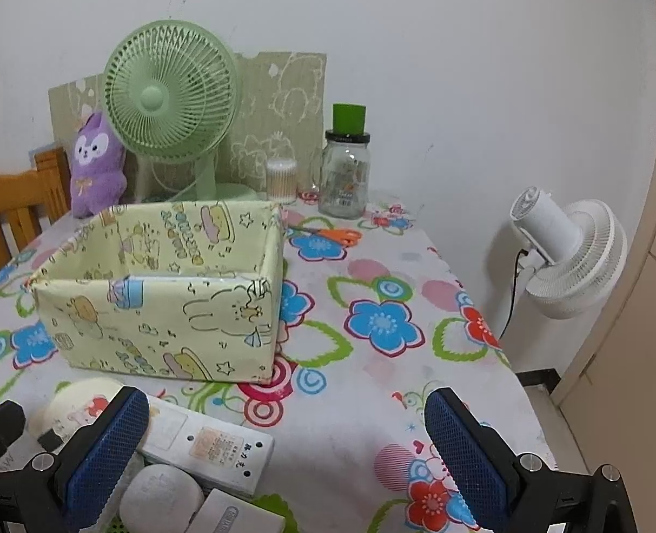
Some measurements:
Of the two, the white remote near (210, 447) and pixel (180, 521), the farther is the white remote near (210, 447).
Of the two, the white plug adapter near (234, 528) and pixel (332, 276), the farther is pixel (332, 276).
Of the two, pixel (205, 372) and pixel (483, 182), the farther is pixel (483, 182).
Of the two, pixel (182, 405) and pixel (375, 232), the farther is pixel (375, 232).
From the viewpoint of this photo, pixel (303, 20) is 49.6 centimetres away.
